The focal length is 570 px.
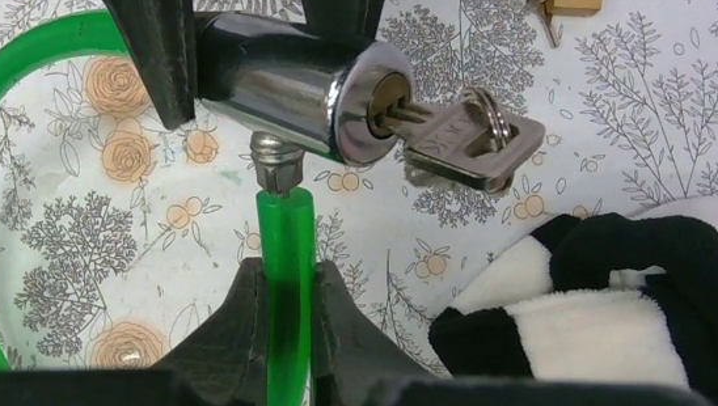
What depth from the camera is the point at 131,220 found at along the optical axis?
0.931ft

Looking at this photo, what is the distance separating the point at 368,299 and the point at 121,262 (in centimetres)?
12.9

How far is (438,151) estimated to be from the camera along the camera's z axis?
3.42 inches

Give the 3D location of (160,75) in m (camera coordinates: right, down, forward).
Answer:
(-0.038, -0.024, 0.104)

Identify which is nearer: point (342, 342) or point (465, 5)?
point (342, 342)

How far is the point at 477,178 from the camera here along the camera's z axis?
0.086 m

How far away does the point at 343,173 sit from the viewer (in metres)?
0.298

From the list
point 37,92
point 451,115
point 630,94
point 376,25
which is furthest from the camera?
point 630,94

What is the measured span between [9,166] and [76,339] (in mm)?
99

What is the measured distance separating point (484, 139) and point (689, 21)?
0.302 meters

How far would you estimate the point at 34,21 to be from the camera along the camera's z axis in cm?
29.2

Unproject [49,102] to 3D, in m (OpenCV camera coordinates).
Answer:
(-0.167, -0.054, 0.287)

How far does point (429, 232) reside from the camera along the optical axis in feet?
0.978

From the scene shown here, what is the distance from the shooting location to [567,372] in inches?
9.78

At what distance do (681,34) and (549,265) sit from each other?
15.6 centimetres

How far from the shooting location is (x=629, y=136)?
0.315 metres

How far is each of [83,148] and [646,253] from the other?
0.274 meters

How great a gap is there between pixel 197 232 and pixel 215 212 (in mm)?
14

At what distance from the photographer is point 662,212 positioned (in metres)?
0.287

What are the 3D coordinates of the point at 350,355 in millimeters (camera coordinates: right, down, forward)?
(-2, 23, 85)

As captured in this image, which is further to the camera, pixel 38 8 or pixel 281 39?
pixel 38 8

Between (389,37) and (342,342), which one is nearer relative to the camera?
(342,342)

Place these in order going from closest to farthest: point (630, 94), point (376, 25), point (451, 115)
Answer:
point (451, 115) → point (376, 25) → point (630, 94)
